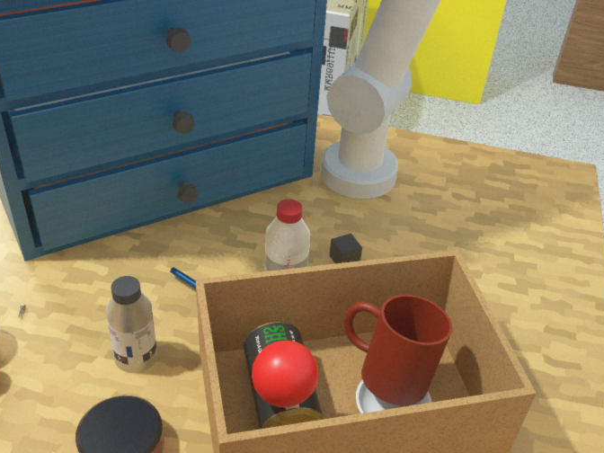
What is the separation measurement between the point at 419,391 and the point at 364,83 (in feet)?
1.365

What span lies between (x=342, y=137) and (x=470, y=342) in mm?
387

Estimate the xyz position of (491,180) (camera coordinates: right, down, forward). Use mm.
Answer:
(298, -73, 1130)

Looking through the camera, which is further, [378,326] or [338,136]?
[338,136]

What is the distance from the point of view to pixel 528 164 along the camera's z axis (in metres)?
1.170

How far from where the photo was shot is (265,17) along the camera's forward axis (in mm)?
880

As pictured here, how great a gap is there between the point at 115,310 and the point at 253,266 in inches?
9.35

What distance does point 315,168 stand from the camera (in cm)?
112.6

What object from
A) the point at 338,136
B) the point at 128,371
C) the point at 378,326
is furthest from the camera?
the point at 338,136

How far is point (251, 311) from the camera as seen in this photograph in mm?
805

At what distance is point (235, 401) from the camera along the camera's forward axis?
0.790 meters

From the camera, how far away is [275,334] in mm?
779

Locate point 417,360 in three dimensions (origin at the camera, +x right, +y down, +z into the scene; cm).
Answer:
(11.7, 13.6, 72.7)

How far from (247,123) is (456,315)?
37.4 centimetres

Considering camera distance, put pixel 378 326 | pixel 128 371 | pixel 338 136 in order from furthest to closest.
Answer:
pixel 338 136
pixel 128 371
pixel 378 326

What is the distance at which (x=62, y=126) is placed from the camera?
0.833 metres

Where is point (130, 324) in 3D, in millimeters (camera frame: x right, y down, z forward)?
(-181, 103, 762)

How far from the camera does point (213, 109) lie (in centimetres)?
92.5

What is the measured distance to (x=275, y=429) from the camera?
632 mm

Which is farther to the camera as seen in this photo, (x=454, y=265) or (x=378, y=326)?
(x=454, y=265)

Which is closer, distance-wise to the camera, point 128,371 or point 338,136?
point 128,371

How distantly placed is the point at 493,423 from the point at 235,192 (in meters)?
0.501

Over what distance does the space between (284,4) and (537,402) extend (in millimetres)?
558
